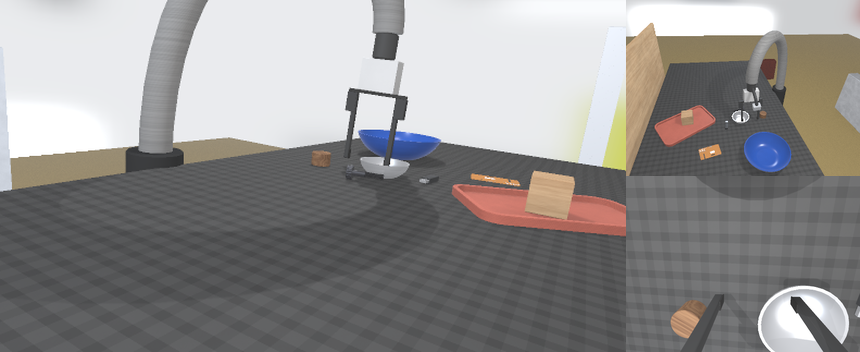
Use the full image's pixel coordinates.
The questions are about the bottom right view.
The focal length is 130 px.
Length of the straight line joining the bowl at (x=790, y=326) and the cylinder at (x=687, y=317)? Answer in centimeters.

~12.0 centimeters

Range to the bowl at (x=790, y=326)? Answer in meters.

~0.153 meters

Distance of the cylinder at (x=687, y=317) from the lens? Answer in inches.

~5.5 inches

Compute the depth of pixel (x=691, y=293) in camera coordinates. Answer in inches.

~6.3 inches

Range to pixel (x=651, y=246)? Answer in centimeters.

~15.1 centimeters

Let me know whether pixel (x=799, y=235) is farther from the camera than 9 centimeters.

Yes

